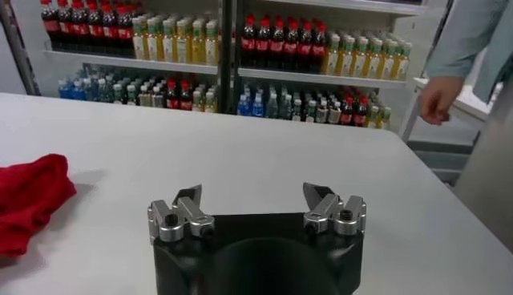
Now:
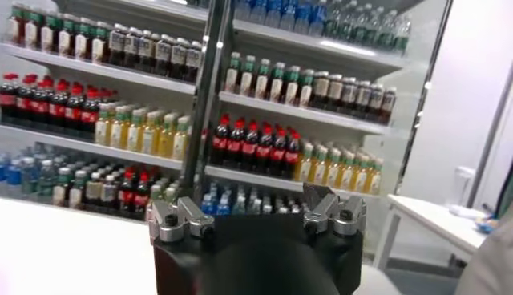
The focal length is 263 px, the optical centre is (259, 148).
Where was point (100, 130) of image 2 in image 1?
[138, 45]
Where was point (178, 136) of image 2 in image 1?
[209, 42]
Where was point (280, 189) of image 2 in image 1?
[309, 83]
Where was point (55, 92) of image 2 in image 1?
[88, 12]
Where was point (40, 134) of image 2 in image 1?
[88, 55]
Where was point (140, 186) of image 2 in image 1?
[183, 93]
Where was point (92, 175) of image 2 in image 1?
[141, 89]
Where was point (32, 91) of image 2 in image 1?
[69, 14]
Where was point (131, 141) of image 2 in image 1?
[167, 52]
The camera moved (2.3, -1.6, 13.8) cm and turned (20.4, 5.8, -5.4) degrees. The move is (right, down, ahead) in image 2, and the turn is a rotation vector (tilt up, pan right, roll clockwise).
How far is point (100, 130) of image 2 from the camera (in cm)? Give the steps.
Same point in image 1: (138, 45)
Lens distortion: small
Without the rotation = (138, 45) rotated by (-20.4, -5.8, 5.4) degrees = (121, 129)
Parallax in x = 121 - 100 = 21 px
Pixels from centre = 121 - 259 = -138 px
Depth = (focal length · move right - pixels from centre · move ahead) / parallax = (263 · 2.3 - (-138) · 13.8) / 21 = (604.9 - (-1904.4)) / 21 = 2509.3 / 21 = 119.5 cm
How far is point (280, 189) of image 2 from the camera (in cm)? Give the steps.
Same point in image 1: (309, 83)
Lens distortion: small
Without the rotation = (309, 83) rotated by (-20.4, -5.8, 5.4) degrees = (282, 182)
Parallax in y = 182 - 189 = -7 px, too small to triangulate
Depth ≈ 150.9 cm
